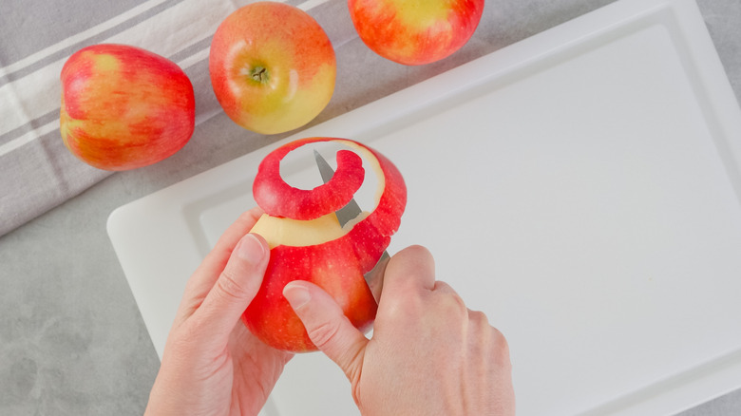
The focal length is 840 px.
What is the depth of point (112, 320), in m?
0.59
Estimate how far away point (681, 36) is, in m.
0.57
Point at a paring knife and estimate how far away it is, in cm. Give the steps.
Pixel: (348, 216)
Edge pixels: (315, 149), (380, 293)
Size in pixels = √((380 - 315)² + (293 - 149)²) = 158 px
Real size ≈ 8.5 cm
Depth = focal length · real size / size in pixels = 840 · 8.5 / 158 = 45.2 cm
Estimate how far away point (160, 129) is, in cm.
51.7
